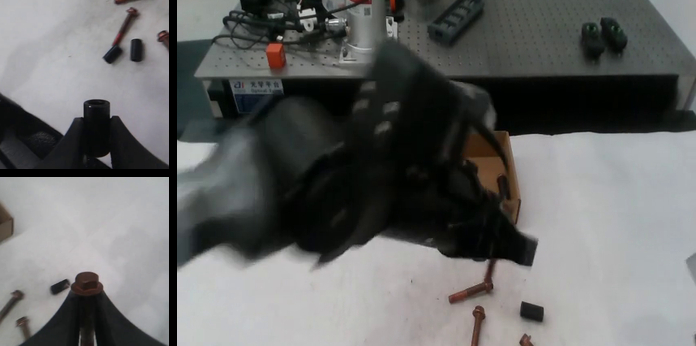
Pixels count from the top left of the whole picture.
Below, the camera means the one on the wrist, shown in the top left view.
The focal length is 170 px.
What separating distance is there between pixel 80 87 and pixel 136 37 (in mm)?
138

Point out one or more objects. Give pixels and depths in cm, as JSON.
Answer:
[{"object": "sleeve", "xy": [96, 109], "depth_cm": 10.3}]

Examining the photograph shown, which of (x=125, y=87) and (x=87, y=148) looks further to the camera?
(x=125, y=87)

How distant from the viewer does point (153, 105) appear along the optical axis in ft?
0.81

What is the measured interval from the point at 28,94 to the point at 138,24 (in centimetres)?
30.1

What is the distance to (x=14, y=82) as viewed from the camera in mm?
484

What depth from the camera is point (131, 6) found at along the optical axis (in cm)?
29.4

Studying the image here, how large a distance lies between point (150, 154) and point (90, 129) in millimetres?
42

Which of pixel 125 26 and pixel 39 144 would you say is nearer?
pixel 125 26

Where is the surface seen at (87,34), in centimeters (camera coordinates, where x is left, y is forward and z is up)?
(-0.5, 34.8, 10.3)

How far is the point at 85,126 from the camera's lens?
10.8 centimetres

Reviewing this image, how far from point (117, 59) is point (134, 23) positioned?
0.07 m

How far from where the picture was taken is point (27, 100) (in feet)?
1.43

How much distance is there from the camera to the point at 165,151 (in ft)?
0.74

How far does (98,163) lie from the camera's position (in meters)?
0.28

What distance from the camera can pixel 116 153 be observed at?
8.3 centimetres

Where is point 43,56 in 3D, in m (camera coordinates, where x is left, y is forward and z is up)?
(0.098, 0.423, 0.067)

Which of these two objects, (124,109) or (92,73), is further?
(92,73)
